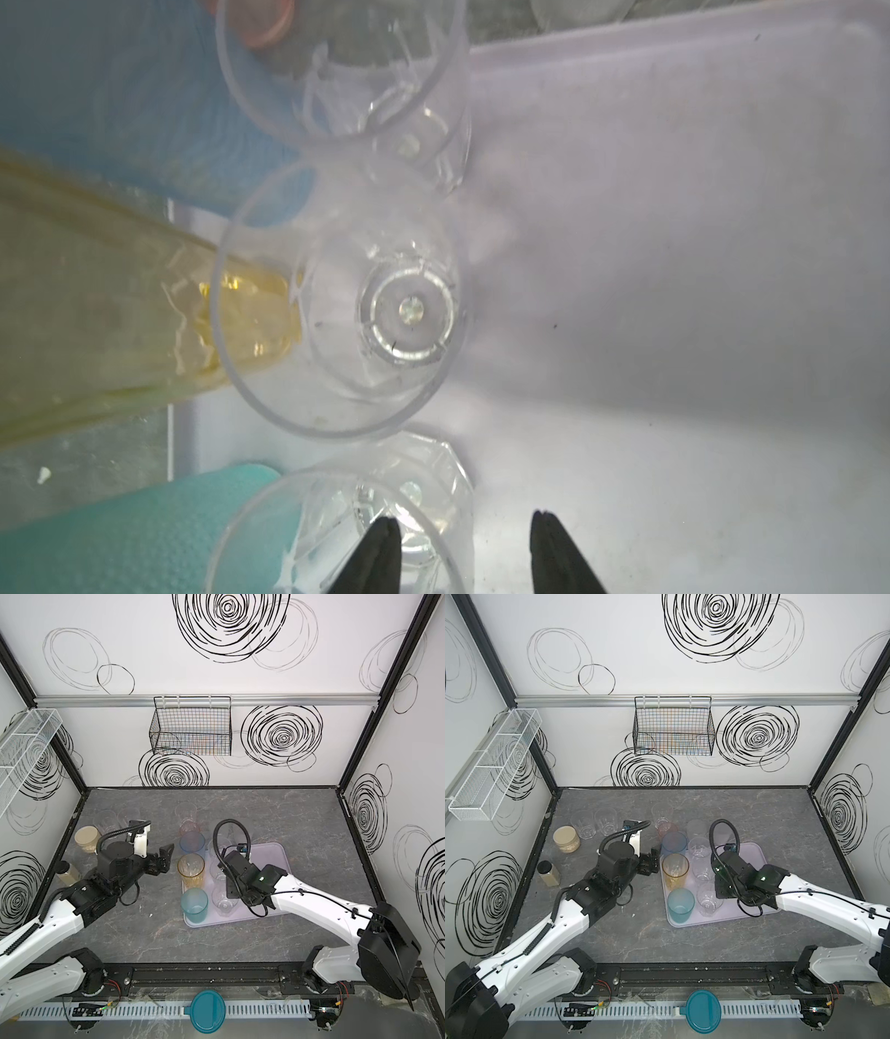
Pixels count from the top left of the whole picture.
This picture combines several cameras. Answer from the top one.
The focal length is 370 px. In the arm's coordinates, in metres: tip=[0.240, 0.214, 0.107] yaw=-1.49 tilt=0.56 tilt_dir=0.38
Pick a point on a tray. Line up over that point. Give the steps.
Tray: pixel (748, 335)
Going straight down, the gripper lands at: (493, 438)
Error right in the picture ≈ 0.121 m
Error up in the picture ≈ 0.048 m
Picture right, in the arm's axes = (cos(yaw), sin(yaw)) = (cos(-1.49), sin(-1.49)) = (0.081, -0.997)
Picture up, in the arm's axes = (-sin(yaw), cos(yaw)) = (0.997, 0.081)
Move = error right × picture right + error up × picture up = 0.121 × (0.081, -0.997) + 0.048 × (0.997, 0.081) = (0.058, -0.117) m
Target = tip + move = (0.240, 0.214) + (0.058, -0.117) = (0.298, 0.097) m
Distance to move = √(0.058² + (-0.117)²) = 0.131 m
Lined up to begin with (within 0.02 m)? 0.131 ≥ 0.02, so no
